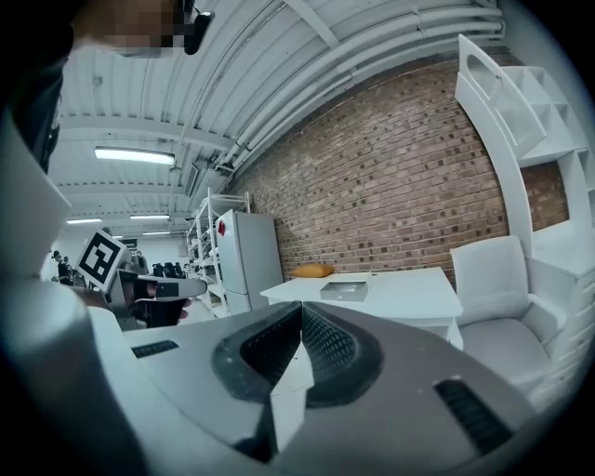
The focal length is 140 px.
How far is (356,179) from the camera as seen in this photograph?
1110 mm

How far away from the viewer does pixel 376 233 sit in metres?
1.036

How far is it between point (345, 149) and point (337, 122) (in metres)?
0.346

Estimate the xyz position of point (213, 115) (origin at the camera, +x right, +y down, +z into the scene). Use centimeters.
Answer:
(-119.8, -167.6, 142.0)

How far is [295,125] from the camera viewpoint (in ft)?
4.980

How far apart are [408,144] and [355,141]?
45.2 centimetres

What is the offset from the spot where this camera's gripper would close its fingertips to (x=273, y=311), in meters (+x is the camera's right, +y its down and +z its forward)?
(-0.010, -0.002, -0.020)

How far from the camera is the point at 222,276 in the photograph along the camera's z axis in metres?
1.565

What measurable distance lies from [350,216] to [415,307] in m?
0.875

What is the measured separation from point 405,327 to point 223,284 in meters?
1.899

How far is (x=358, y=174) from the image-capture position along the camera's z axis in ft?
3.588

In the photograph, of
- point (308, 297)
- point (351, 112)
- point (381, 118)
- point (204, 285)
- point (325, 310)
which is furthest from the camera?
point (351, 112)

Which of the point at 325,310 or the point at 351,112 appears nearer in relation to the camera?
the point at 325,310

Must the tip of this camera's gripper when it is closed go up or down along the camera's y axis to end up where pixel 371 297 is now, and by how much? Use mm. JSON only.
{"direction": "down", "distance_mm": 262}

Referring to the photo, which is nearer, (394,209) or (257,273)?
(394,209)

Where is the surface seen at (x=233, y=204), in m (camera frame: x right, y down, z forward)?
(-1.048, -0.493, 2.104)

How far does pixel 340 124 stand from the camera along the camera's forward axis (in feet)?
3.742

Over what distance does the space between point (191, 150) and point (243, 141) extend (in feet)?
3.904

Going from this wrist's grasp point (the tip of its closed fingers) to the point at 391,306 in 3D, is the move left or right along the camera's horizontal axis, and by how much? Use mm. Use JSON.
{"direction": "right", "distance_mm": 401}

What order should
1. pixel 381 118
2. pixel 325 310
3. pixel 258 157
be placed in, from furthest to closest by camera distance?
pixel 258 157, pixel 381 118, pixel 325 310

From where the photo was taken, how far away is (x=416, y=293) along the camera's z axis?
522 millimetres

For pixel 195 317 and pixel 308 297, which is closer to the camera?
pixel 308 297

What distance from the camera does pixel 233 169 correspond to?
2191mm

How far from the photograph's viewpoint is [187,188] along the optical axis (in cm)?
252.9

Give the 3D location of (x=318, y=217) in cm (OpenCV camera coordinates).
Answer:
(19.0, -18.7, 138.5)

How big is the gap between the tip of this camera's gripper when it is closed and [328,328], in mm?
41

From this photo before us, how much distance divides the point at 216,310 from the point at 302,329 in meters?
2.739
